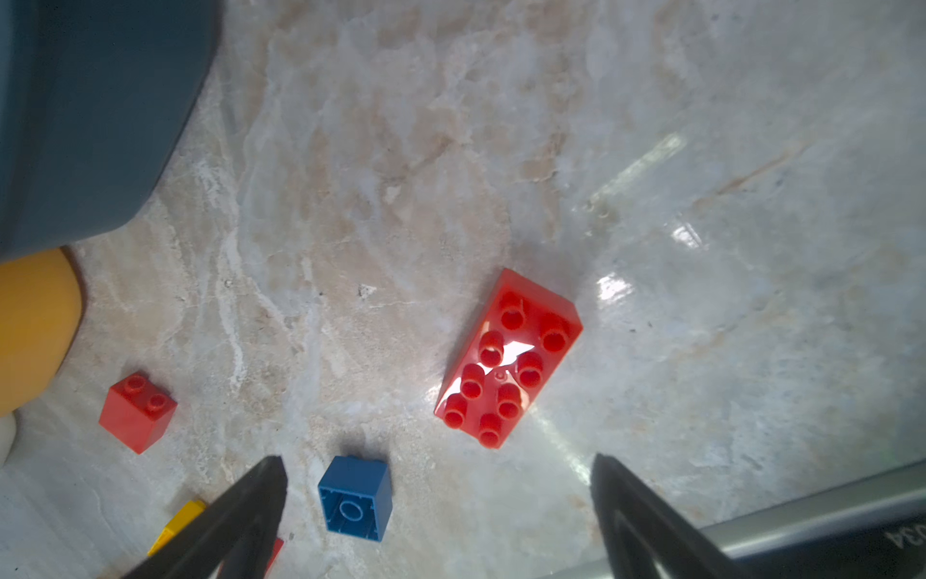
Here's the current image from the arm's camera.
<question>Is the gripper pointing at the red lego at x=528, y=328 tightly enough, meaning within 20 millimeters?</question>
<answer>no</answer>
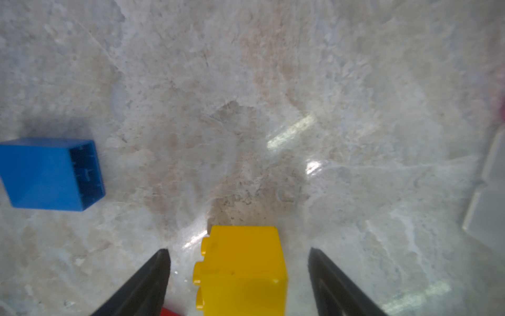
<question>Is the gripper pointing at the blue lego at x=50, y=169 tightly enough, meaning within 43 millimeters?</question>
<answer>no</answer>
